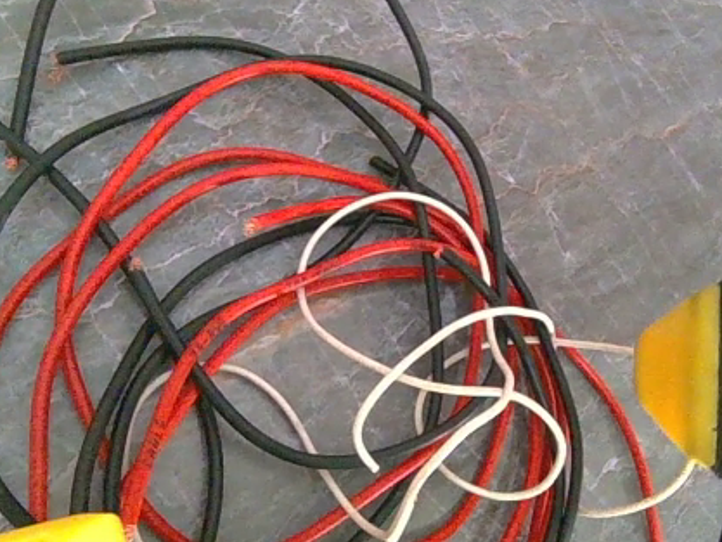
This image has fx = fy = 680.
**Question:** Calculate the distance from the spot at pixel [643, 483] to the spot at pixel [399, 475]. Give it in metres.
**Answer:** 0.084 m

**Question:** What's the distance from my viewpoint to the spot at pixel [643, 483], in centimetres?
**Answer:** 20.0 cm

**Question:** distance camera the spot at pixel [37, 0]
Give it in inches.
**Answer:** 7.1 in

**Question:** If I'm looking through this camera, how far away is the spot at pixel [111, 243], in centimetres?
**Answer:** 16.1 cm

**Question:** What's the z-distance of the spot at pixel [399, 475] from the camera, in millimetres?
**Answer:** 168 mm

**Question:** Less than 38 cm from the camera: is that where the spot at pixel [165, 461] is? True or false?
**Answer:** true

